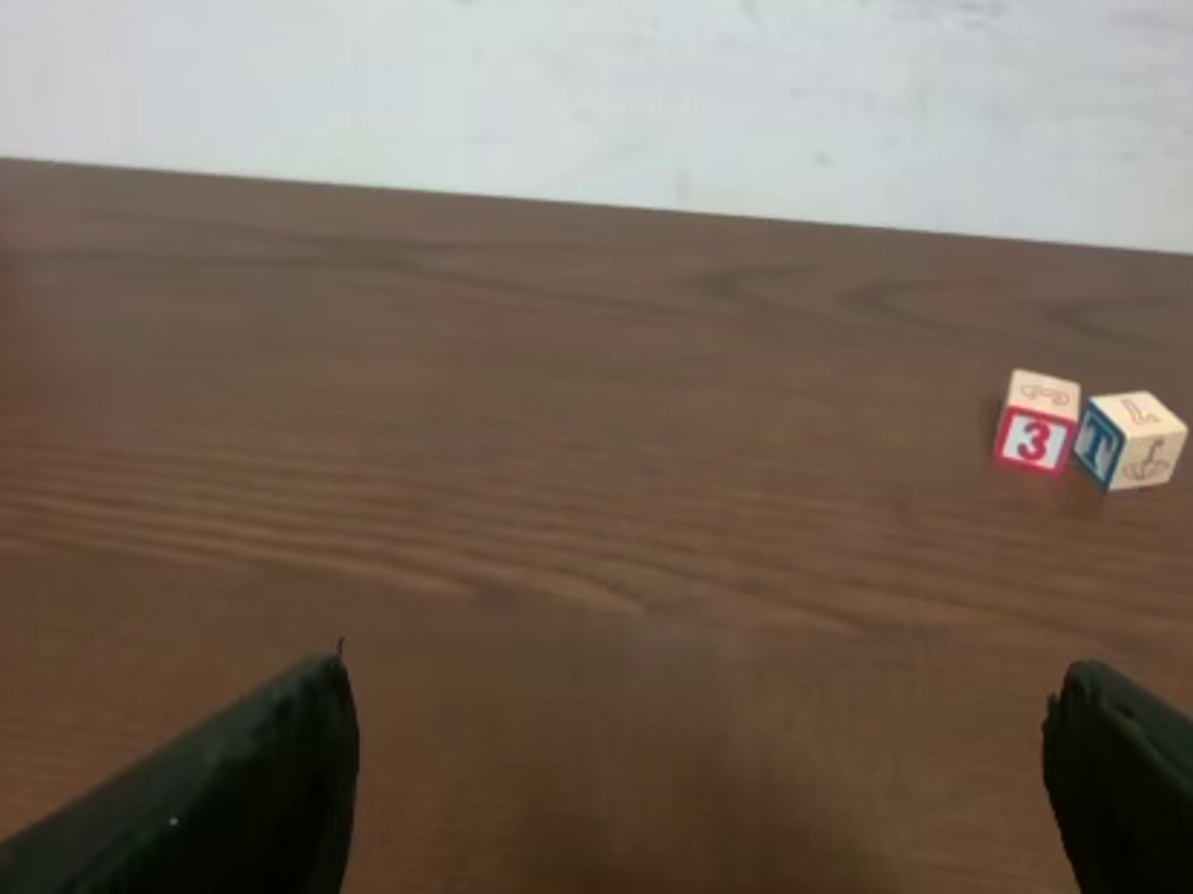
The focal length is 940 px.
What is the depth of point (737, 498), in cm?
37.7
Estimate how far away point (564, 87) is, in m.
0.57
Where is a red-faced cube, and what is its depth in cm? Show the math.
Location: (1039, 395)
Endpoints: (1027, 466), (1049, 377)
Size in pixels = √((1049 - 1027)² + (466 - 377)²) = 92 px
Real size ≈ 4.0 cm
Distance from the camera = focal length · real size / size in pixels = 940 · 4.0 / 92 = 40.9 cm
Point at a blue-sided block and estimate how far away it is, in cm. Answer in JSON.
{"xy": [1096, 438], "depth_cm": 39.0}
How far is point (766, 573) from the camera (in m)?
0.34
